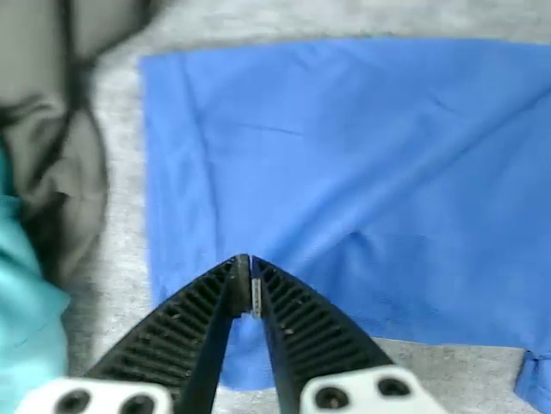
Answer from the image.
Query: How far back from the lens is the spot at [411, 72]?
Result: about 16.3 cm
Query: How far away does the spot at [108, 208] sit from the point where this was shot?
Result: about 19.7 cm
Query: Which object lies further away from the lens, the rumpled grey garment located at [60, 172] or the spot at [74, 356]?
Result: the spot at [74, 356]
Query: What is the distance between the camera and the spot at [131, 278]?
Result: about 21.4 cm
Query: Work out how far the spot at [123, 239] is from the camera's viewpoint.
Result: about 20.4 cm
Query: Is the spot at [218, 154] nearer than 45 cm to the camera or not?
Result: yes
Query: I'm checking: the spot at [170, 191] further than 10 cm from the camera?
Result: yes
